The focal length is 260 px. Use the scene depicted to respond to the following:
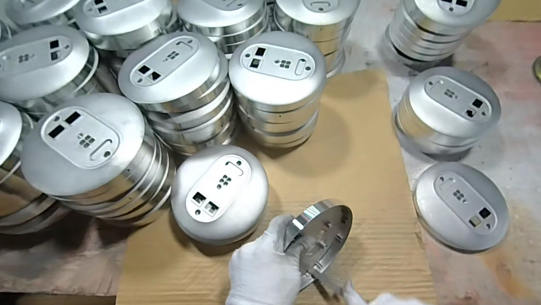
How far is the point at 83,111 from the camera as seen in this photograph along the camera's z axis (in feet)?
1.048

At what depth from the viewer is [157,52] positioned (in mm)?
361

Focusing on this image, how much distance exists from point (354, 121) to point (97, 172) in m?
0.400

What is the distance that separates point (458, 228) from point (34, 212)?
0.609 m

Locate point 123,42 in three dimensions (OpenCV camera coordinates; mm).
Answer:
(-219, -164, 392)

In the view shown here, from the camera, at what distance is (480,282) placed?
380 millimetres

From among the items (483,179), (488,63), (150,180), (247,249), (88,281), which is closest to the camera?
(247,249)

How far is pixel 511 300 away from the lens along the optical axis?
0.372 meters

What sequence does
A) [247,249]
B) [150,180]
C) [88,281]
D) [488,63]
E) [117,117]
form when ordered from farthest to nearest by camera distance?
[488,63] > [88,281] > [150,180] > [117,117] > [247,249]

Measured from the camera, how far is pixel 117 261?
15.50 inches

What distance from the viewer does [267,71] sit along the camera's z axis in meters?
0.361

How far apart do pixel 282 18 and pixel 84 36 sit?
29.9cm

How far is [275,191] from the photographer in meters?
0.433

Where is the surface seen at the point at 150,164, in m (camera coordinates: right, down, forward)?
(-0.157, 0.016, 0.344)

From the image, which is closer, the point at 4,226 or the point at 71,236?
the point at 4,226

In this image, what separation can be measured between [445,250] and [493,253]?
7.0cm

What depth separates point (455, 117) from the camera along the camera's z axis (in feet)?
1.323

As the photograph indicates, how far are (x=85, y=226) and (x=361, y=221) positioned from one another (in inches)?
17.01

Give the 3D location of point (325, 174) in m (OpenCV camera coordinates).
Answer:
(0.092, 0.037, 0.440)

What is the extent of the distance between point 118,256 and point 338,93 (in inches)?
18.24

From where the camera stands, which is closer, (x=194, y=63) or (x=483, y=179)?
(x=194, y=63)

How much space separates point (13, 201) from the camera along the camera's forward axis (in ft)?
1.143

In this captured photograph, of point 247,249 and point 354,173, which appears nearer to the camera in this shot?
point 247,249
